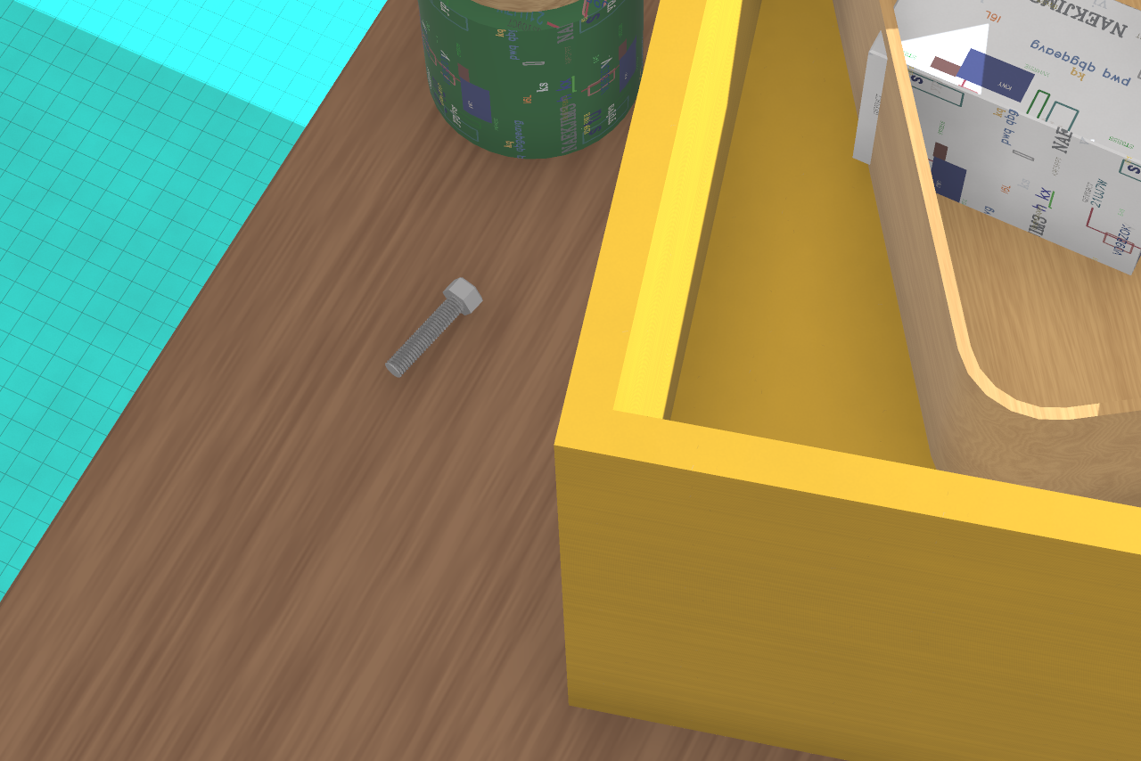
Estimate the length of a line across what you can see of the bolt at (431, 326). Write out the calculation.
Real size ≈ 4.5 cm
Edge pixels: (389, 370), (472, 286)
Size in pixels = √((472 - 389)² + (370 - 286)²) = 118 px
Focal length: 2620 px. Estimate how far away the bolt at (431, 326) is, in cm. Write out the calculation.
Depth = focal length · real size / size in pixels = 2620 · 4.5 / 118 = 99.9 cm
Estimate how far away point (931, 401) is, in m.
0.950
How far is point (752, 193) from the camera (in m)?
1.017
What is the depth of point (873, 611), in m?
0.791
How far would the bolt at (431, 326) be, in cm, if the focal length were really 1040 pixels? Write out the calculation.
Depth = focal length · real size / size in pixels = 1040 · 4.5 / 118 = 39.7 cm
